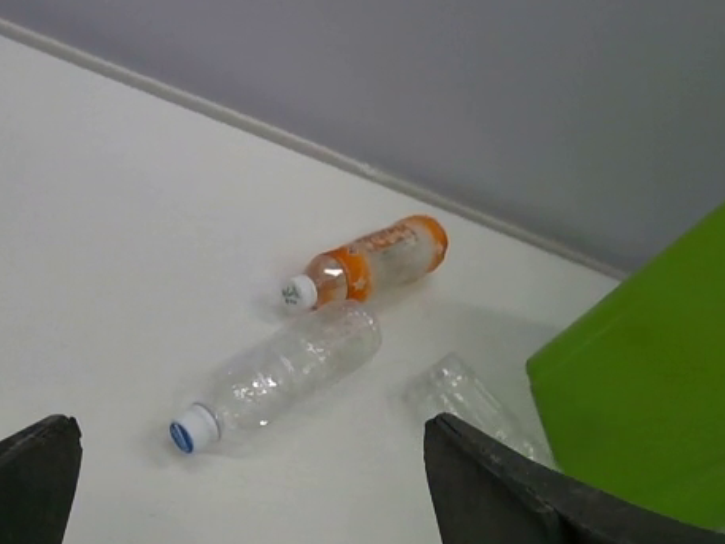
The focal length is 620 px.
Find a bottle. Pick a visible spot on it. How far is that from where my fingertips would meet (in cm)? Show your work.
Where the fingertips would meet: at (252, 425), depth ≈ 14.9 cm
Bottle: at (321, 348), depth ≈ 50.4 cm
Forward = object depth − fingertip depth = 50.4 − 14.9 = 35.5 cm
Right of the fingertips ≈ 4.1 cm
Down from the fingertips ≈ -2.4 cm
Distance = √(forward² + right² + down²) = √(35.5² + 4.1² + (-2.4)²) = 35.8 cm
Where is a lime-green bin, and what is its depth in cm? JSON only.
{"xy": [659, 387], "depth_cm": 55.4}
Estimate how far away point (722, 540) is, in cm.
7.4
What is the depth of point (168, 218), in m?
0.582
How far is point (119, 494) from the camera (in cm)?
42.2
